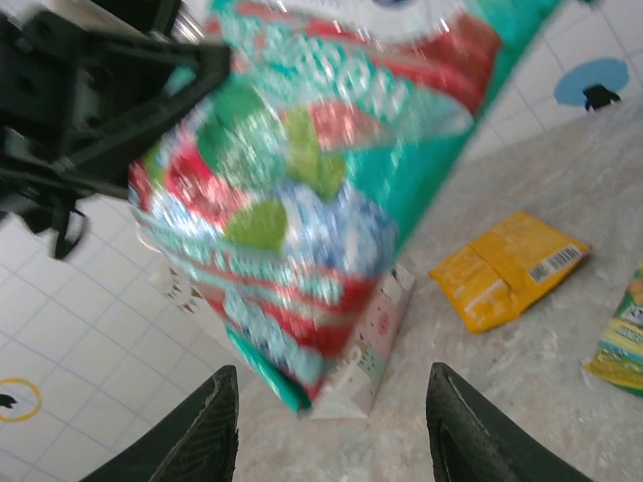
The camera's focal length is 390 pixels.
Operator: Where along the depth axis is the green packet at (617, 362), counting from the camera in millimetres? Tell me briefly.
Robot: 247 millimeters.
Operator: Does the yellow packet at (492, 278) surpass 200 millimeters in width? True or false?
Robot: False.
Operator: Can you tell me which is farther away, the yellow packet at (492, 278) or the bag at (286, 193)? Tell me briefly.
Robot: The yellow packet is further.
